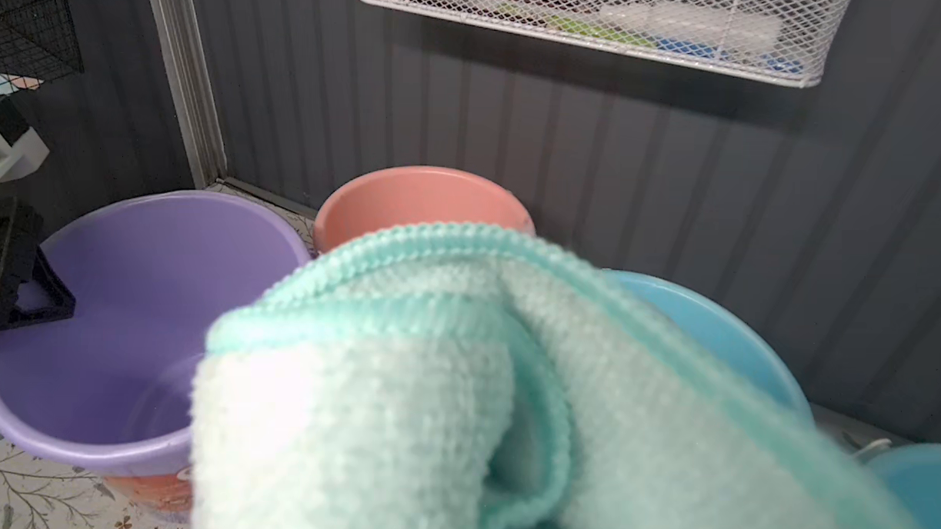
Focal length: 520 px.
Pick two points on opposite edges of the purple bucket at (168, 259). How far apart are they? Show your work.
True span ≈ 20.6 cm
Edge pixels: (64, 463), (192, 191)
Apparent span = sqrt((192 - 64)^2 + (463 - 191)^2) = 301 px
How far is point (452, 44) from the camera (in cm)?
63.8
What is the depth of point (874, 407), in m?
0.569
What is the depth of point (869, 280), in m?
0.514
